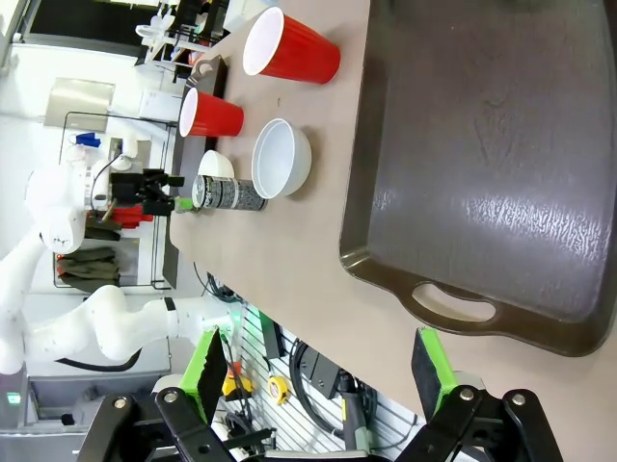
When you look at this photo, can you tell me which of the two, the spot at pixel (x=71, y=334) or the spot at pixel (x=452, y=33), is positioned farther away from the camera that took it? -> The spot at pixel (x=71, y=334).
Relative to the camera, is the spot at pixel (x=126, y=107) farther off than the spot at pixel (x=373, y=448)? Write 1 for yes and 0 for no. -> 1
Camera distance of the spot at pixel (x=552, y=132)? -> 224 mm.
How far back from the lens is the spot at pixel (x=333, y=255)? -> 444 mm.
